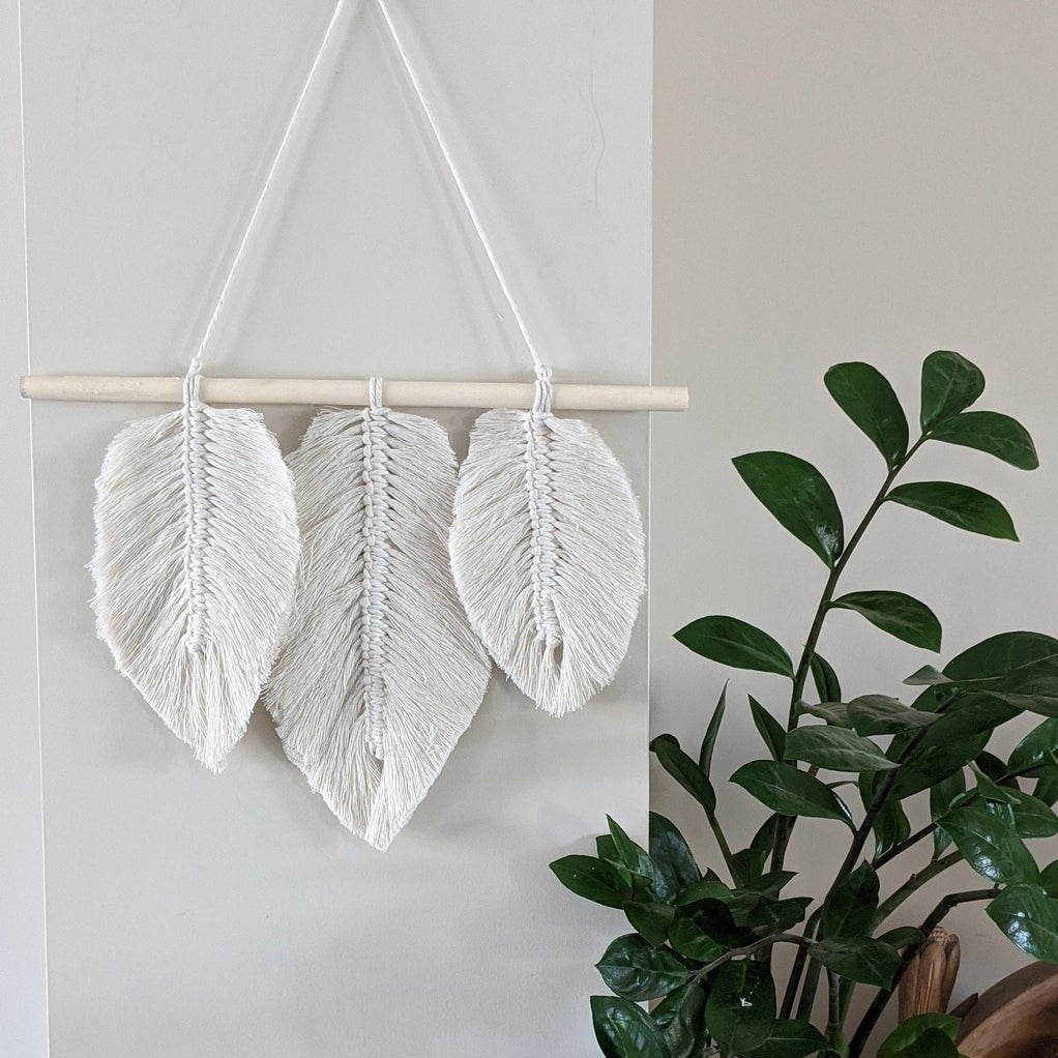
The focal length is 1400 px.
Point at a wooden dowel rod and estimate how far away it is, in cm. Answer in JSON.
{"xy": [348, 390], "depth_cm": 80.9}
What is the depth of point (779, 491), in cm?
83.8
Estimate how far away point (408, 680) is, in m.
0.82
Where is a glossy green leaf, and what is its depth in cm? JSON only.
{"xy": [957, 507], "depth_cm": 82.4}
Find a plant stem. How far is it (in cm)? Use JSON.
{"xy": [819, 627], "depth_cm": 89.4}
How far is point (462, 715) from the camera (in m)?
0.83
